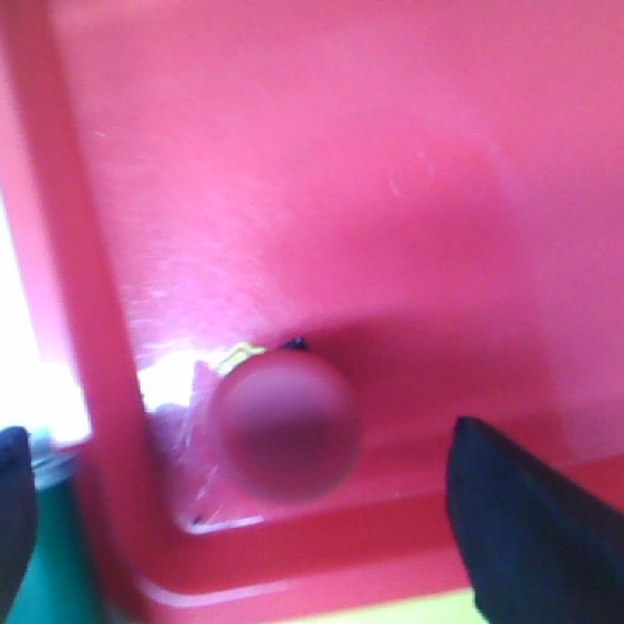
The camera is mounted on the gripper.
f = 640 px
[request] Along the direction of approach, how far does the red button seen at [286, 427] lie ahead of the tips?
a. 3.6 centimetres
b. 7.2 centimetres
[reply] a. 3.6 centimetres
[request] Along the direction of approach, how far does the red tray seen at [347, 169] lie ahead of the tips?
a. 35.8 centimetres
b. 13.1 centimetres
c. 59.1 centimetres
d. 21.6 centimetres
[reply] b. 13.1 centimetres
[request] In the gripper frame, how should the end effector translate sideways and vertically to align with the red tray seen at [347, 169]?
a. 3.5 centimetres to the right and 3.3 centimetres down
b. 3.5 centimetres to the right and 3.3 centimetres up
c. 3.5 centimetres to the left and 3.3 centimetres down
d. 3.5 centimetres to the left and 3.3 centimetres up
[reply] b. 3.5 centimetres to the right and 3.3 centimetres up
